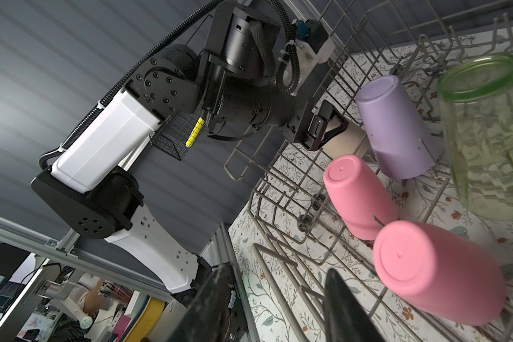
Please say distance from gripper finger tip until the pink cup at 437,270.
A. 4.6 centimeters
B. 8.5 centimeters
C. 15.5 centimeters
Answer: C. 15.5 centimeters
In the left-right direction, how far is the lilac plastic tumbler at 400,137 from the fingers?
A. left 16.2 centimeters
B. right 16.2 centimeters
Answer: B. right 16.2 centimeters
After a 39 centimeters push forward along its pointing axis, is the end effector still shy of the lilac plastic tumbler at 400,137?
A. Yes
B. No
Answer: B. No
